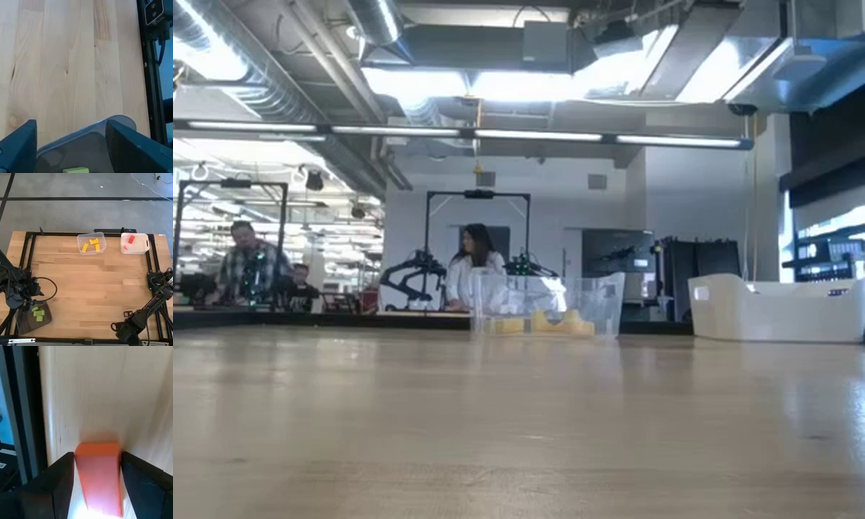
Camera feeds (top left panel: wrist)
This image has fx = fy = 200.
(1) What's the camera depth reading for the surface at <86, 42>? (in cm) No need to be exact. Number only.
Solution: 37
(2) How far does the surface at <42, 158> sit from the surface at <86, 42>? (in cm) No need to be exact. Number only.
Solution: 21
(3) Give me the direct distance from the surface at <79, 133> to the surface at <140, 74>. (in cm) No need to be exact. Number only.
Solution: 16
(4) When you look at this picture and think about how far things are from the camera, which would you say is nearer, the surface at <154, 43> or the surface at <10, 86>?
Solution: surface at <10, 86>
